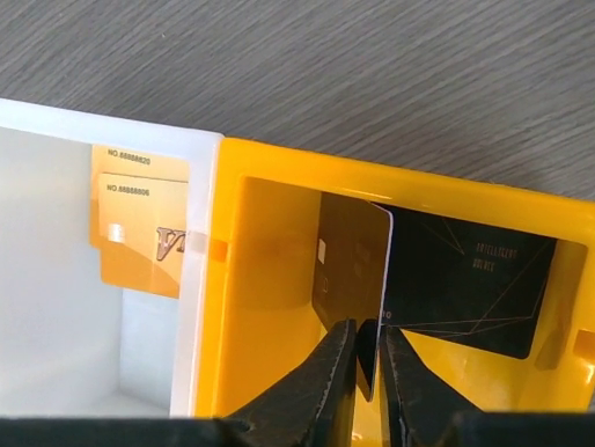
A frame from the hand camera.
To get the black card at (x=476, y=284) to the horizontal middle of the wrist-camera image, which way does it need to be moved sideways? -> Left.
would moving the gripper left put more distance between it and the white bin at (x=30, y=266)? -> No.
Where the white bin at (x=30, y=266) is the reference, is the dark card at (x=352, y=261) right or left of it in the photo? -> Right.
